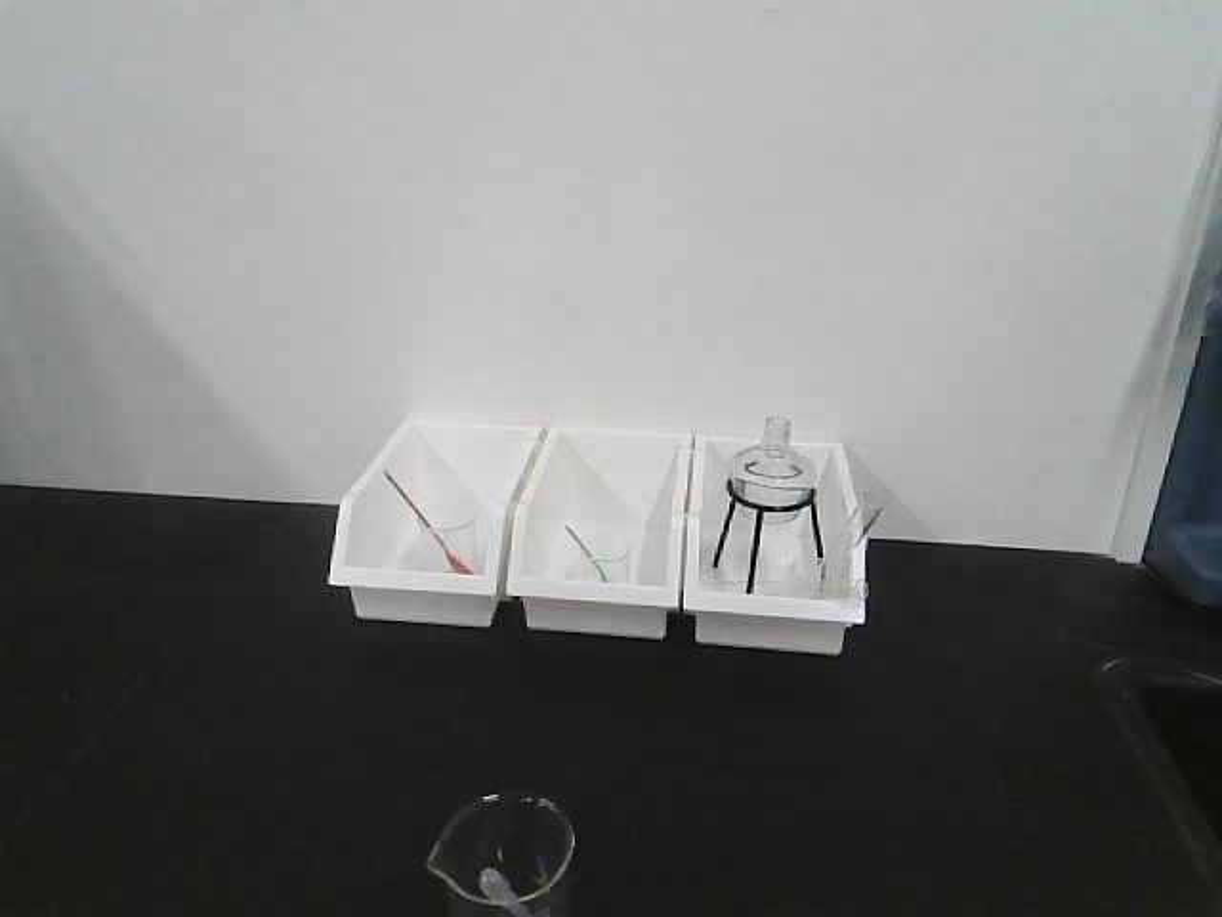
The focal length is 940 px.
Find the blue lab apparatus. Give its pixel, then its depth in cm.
(1184, 545), 92.4 cm
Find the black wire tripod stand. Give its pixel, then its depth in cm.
(810, 495), 97.6 cm
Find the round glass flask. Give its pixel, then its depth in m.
(772, 486), 0.881 m
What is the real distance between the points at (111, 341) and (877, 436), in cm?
84.0
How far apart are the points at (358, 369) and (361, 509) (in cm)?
20.0
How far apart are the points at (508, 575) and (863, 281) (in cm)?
44.3
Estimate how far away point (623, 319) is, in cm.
96.3
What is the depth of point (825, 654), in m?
0.835
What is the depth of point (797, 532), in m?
1.011
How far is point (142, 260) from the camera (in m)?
1.010
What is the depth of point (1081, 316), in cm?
90.3
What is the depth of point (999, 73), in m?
0.828
